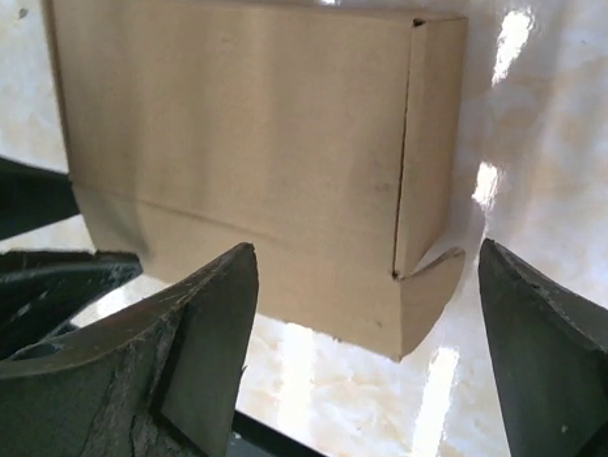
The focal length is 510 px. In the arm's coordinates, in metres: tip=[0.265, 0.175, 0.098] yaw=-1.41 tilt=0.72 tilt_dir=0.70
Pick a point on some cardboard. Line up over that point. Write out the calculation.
Cardboard: at (290, 131)
Where the gripper would land: (417, 209)
Gap right in the picture ≈ -0.050 m
Gap up in the picture ≈ 0.025 m
Picture right, in the arm's axes = (cos(yaw), sin(yaw)) = (cos(-1.41), sin(-1.41)) = (0.160, -0.987)
Picture up, in the arm's axes = (-sin(yaw), cos(yaw)) = (0.987, 0.160)
Move = gap right · picture right + gap up · picture up = -0.050 · (0.160, -0.987) + 0.025 · (0.987, 0.160) = (0.017, 0.053) m
Goal = tip + move = (0.265, 0.175) + (0.017, 0.053) = (0.282, 0.228) m
Distance to move = √(0.017² + 0.053²) = 0.056 m
Already lined up (within 0.02 m)? 0.056 ≥ 0.02, so no
